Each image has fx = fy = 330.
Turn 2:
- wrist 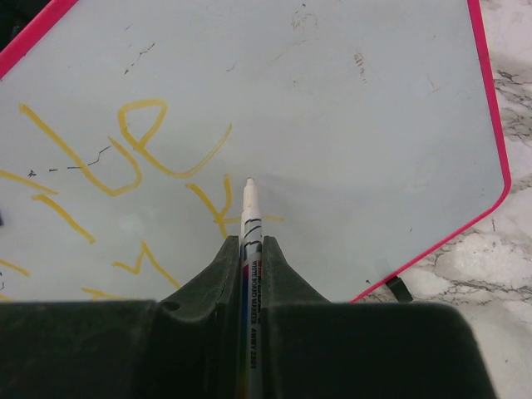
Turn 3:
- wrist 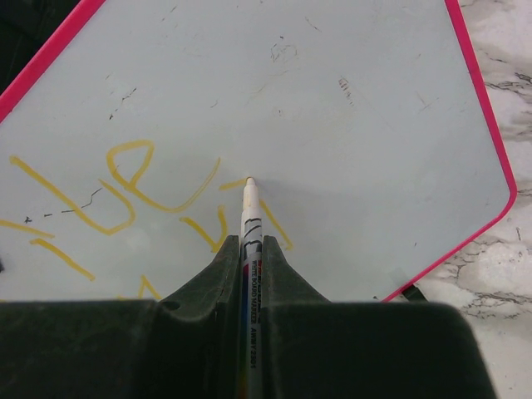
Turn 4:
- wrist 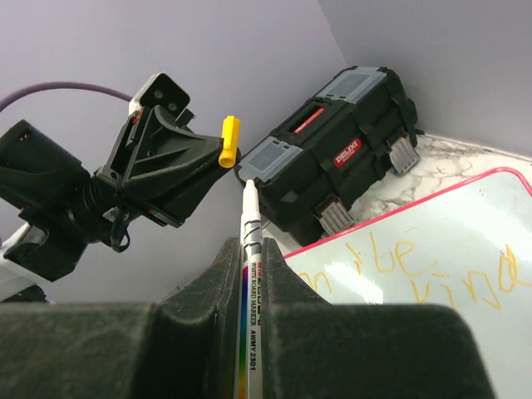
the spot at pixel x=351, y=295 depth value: 0.473 meters
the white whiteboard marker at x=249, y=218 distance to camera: 0.156 meters
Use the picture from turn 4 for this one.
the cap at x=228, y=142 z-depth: 0.219 meters
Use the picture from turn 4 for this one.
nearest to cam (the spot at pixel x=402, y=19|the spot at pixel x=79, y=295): the spot at pixel x=402, y=19
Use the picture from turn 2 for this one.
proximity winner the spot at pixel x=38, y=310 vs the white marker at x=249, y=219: the spot at pixel x=38, y=310
